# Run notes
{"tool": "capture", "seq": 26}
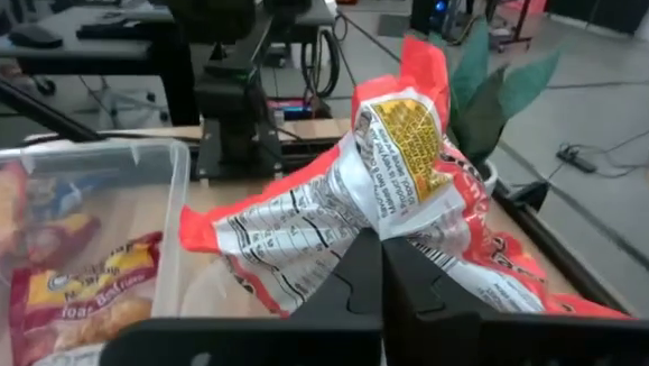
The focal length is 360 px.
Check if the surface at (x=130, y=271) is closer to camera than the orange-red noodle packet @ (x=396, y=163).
Nope

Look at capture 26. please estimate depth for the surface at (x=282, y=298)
12.7 cm

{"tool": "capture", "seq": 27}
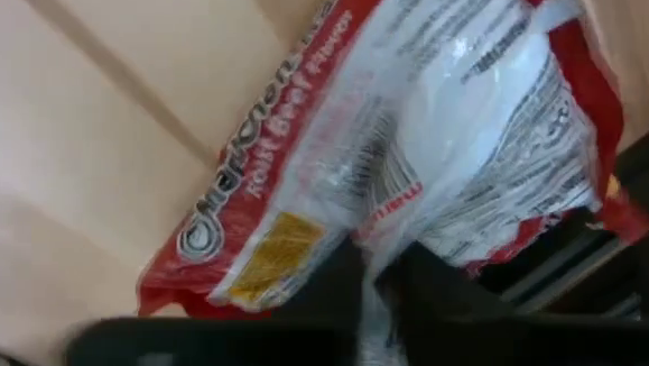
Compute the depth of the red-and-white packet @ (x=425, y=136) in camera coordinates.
8.2 cm

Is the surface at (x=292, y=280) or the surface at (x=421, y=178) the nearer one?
The surface at (x=421, y=178)

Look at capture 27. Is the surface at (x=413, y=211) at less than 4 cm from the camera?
Nope

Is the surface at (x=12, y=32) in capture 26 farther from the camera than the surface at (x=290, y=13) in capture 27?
Yep

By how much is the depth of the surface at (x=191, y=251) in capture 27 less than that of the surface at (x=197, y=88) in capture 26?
36.1 cm

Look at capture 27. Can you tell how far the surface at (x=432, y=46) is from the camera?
8.0 cm

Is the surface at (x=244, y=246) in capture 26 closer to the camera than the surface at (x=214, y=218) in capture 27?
Nope

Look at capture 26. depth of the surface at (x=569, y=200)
182.8 cm

